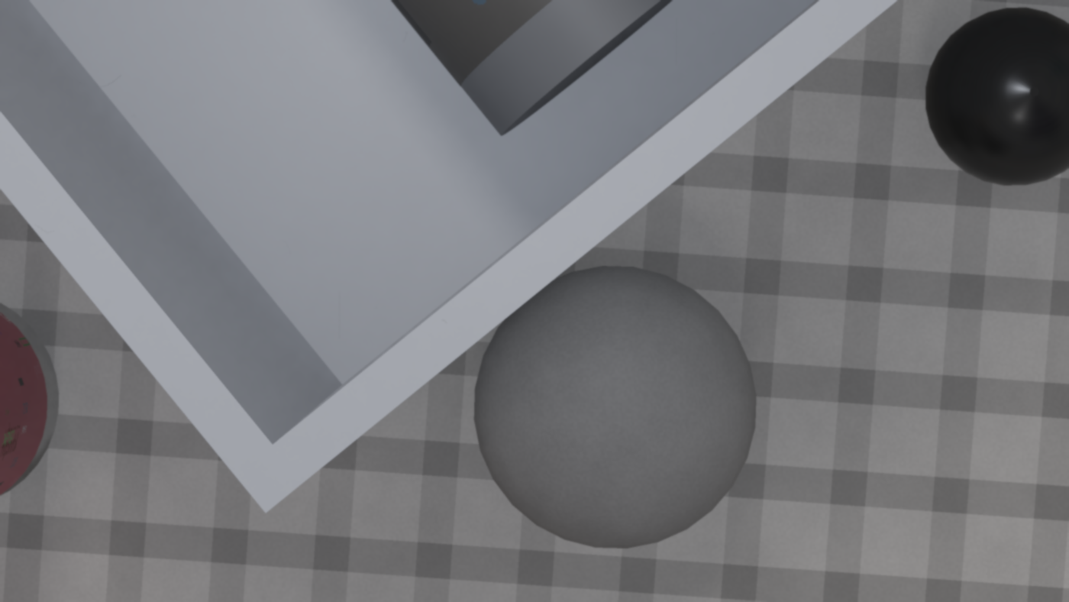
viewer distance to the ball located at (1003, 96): 56 cm
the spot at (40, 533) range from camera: 60 cm
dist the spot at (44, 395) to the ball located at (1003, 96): 24 cm
